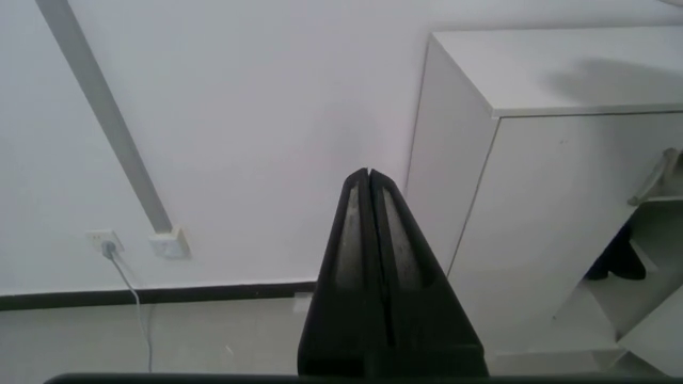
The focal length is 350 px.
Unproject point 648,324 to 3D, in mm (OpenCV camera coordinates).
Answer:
(617, 257, 699)

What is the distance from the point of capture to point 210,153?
662 mm

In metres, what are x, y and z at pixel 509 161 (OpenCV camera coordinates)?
(0.182, -0.038, 0.376)

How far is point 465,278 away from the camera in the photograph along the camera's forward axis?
0.53 metres

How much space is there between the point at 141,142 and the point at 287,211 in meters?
0.31

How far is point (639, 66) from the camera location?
420 mm

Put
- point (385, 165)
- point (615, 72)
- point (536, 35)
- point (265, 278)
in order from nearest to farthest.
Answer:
point (615, 72) → point (536, 35) → point (385, 165) → point (265, 278)

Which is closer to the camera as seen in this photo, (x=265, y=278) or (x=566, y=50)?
(x=566, y=50)

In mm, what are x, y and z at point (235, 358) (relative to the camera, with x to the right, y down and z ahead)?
(-264, 409, 880)

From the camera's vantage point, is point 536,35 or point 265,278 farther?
point 265,278

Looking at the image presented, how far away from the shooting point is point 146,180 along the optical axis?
68.9 centimetres

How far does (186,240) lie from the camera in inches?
32.16

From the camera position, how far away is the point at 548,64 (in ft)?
1.40

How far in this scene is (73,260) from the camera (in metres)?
0.85

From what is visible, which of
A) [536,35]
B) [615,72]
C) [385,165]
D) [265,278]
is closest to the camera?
[615,72]

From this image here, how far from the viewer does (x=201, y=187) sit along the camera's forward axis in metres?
0.72

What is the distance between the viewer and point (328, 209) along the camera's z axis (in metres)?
0.77

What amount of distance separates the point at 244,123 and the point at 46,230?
1.789 ft

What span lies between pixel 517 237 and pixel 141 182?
2.192ft

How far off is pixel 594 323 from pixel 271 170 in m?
0.82

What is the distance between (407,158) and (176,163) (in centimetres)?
44.8

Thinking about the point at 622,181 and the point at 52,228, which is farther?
the point at 52,228

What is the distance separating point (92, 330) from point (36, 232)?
315 millimetres
